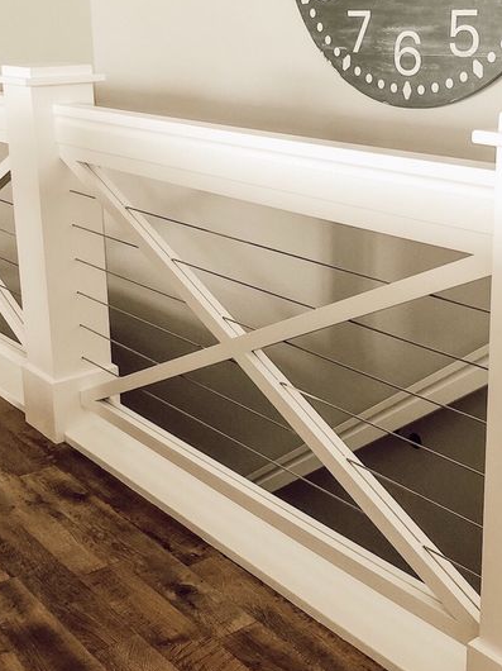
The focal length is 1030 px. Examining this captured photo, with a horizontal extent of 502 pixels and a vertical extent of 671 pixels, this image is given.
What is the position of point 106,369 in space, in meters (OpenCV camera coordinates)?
(-0.34, 0.08, 2.49)

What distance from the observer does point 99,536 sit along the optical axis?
2.07 m

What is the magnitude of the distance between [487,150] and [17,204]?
1198 mm

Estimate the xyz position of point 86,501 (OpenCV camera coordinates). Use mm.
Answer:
(-343, 346, 2206)

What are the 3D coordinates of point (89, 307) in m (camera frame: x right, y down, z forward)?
(-0.39, -0.07, 2.49)

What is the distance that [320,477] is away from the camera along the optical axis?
390 cm

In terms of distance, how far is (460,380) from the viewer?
3018 mm

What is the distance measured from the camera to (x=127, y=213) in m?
2.17

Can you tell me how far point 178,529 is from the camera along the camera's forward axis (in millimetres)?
2081

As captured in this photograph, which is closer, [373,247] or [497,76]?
[497,76]

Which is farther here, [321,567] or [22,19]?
[22,19]

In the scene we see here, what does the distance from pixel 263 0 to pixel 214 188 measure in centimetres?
157

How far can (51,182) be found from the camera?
2.35m

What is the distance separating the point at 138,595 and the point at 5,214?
2191mm

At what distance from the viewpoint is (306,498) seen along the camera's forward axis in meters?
3.99

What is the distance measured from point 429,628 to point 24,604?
0.71 m

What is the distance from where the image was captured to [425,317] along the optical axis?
3.07m

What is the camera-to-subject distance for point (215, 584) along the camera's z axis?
1.89m

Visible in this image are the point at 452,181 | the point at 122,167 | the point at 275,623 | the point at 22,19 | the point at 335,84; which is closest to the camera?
the point at 452,181

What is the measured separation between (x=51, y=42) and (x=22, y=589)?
2.48 metres

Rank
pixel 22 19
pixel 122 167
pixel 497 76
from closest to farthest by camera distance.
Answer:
pixel 122 167
pixel 497 76
pixel 22 19

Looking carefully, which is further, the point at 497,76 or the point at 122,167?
the point at 497,76

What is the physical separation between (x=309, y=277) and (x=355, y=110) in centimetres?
66
